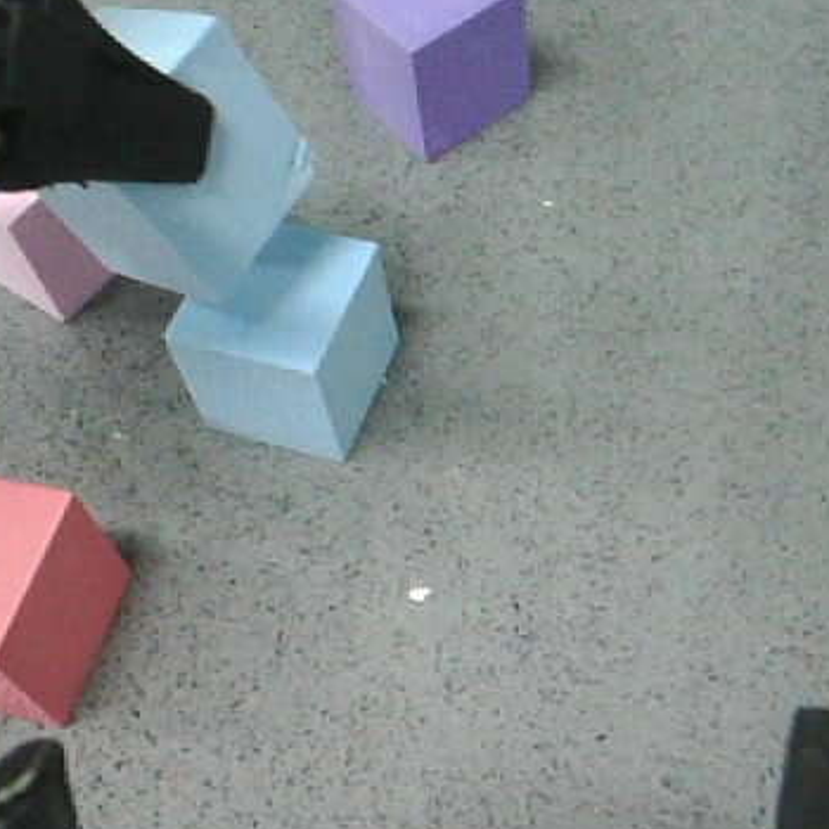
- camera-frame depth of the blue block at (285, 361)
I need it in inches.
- Roughly 15.7 inches
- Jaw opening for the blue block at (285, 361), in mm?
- Roughly 85 millimetres
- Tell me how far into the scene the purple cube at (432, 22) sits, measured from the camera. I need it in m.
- Roughly 0.480 metres
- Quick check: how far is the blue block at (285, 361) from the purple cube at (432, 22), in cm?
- Roughly 17.6 centimetres
